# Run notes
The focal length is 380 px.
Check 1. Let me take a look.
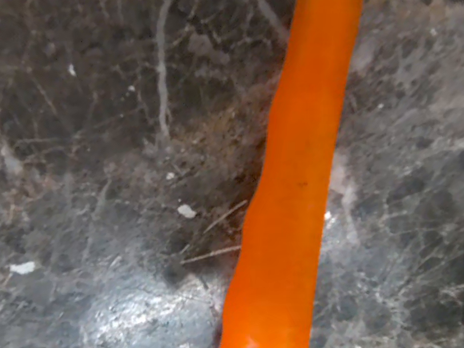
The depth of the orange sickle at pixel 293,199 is 10.1 cm.
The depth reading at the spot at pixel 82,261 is 12.0 cm.
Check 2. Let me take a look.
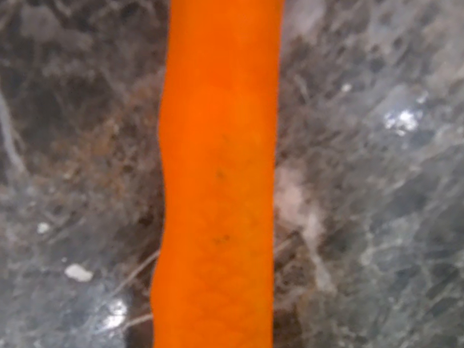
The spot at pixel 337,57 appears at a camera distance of 6.7 cm.
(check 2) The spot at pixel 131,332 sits 8.2 cm from the camera.
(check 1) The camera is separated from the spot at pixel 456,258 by 12.1 cm.
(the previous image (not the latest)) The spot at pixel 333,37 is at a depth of 9.7 cm.
